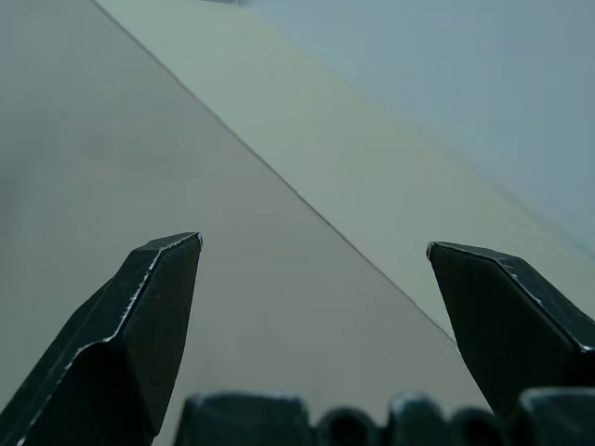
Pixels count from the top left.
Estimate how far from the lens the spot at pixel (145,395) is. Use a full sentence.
Seen from the camera, the spot at pixel (145,395) lies at a depth of 6.3 centimetres.
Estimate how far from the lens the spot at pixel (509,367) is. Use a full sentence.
Seen from the camera, the spot at pixel (509,367) lies at a depth of 6.9 centimetres.
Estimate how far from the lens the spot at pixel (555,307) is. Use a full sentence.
Seen from the camera, the spot at pixel (555,307) lies at a depth of 6.3 centimetres.
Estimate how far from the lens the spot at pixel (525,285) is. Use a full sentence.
Seen from the camera, the spot at pixel (525,285) lies at a depth of 6.7 centimetres.
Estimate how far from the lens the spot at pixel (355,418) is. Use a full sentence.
Seen from the camera, the spot at pixel (355,418) lies at a depth of 6.0 centimetres.
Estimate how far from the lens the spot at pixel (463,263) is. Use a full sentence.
Seen from the camera, the spot at pixel (463,263) lies at a depth of 8.5 centimetres.
